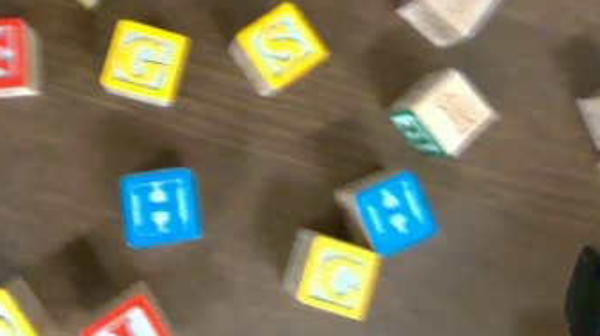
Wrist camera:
**Question:** For someone opposite the camera, to bring the yellow cube seen at [143, 72] closer to the yellow-faced wooden cube seen at [332, 267], should I say move it to your left or right?
A. right
B. left
**Answer:** B

**Question:** To widen the gap between the yellow-faced wooden cube seen at [332, 267] and the blue cube seen at [159, 192], which way in the picture should the yellow-faced wooden cube seen at [332, 267] be slid, right or left?
A. left
B. right
**Answer:** B

**Question:** Reading the picture upward from its lower edge, which comes last, the blue cube seen at [159, 192] or the yellow cube seen at [143, 72]?
A. the yellow cube
B. the blue cube
**Answer:** A

